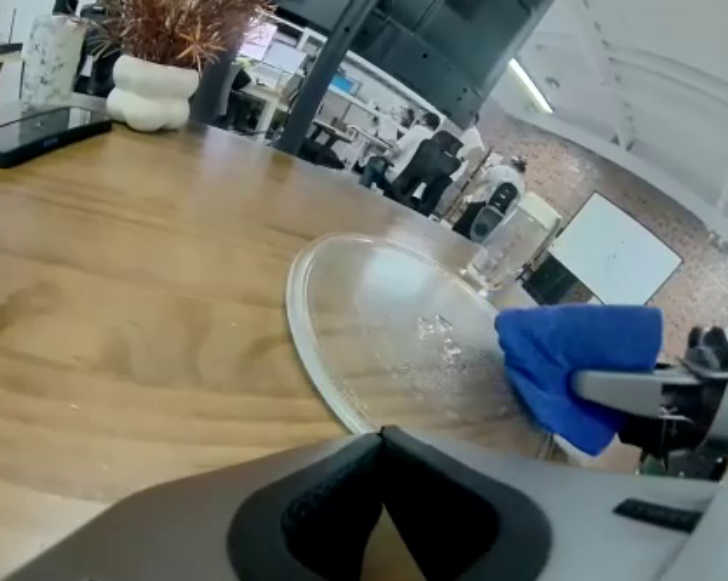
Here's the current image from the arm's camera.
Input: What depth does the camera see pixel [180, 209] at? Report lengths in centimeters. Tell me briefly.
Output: The camera sees pixel [180, 209] at a depth of 16.9 centimeters.
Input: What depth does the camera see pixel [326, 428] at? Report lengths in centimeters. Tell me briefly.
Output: The camera sees pixel [326, 428] at a depth of 10.8 centimeters.
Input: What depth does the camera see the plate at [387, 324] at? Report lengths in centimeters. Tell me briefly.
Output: The camera sees the plate at [387, 324] at a depth of 18.6 centimeters.
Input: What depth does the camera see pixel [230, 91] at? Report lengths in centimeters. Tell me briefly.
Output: The camera sees pixel [230, 91] at a depth of 132.2 centimeters.
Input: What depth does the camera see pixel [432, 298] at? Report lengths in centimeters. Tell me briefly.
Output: The camera sees pixel [432, 298] at a depth of 25.5 centimeters.
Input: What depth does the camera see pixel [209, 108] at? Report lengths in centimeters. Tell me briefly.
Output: The camera sees pixel [209, 108] at a depth of 124.8 centimeters.
